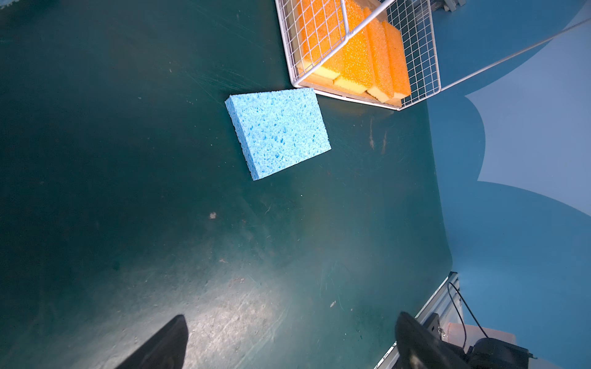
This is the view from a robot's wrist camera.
In the camera image, does the orange sponge at (401,83) fail to be on the gripper's left?
yes
If motion from the blue sponge at (278,122)'s position to the orange sponge at (401,83)'s position continued one more equal step, would it end up to the left or right of the orange sponge at (401,83)?
right
